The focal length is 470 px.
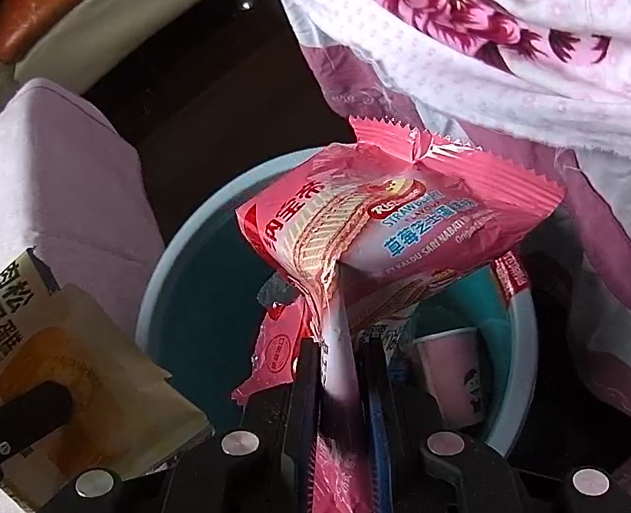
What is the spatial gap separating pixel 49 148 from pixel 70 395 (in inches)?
12.00

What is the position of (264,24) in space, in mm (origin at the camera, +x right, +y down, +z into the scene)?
(-142, -608, 1135)

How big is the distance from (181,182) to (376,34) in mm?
823

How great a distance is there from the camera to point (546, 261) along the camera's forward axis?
33.0 cm

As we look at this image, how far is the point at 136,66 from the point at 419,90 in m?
1.230

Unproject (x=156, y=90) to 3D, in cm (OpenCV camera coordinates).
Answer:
(-43.8, -44.6, 118.1)

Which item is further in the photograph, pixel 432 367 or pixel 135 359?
pixel 432 367

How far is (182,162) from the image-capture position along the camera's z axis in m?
1.062

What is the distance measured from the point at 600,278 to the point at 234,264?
0.792 ft

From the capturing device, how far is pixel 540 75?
16.2cm

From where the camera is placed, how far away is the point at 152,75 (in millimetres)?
1210

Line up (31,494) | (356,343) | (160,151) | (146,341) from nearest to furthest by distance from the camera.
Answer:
(356,343) < (31,494) < (146,341) < (160,151)

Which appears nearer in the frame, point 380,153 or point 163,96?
point 380,153

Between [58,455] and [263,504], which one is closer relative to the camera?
[263,504]

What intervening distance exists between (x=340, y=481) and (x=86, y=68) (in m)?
1.187

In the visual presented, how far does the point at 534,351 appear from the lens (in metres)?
0.198

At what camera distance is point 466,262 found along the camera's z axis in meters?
0.096

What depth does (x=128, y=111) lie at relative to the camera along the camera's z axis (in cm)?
118.9

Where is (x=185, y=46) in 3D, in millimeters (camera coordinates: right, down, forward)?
(-374, -590, 1208)

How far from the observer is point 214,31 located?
1194mm

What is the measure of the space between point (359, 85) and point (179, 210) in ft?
1.929

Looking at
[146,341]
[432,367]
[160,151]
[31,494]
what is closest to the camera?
[31,494]

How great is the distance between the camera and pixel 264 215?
0.401 feet
